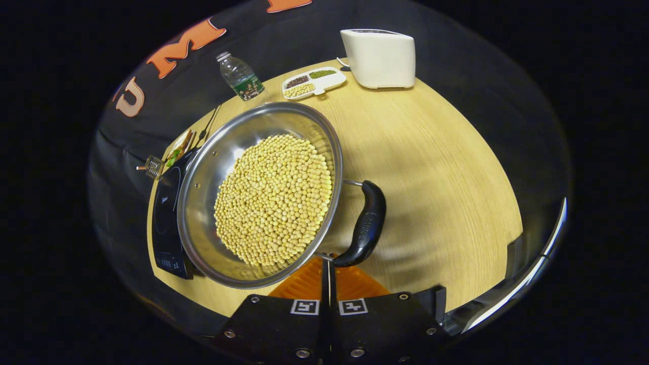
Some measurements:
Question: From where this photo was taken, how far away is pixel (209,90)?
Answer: 15.7 inches or so.

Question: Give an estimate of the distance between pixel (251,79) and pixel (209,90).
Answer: Estimated: 14.9 inches.

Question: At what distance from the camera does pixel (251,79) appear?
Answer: It's 9.7 inches away.

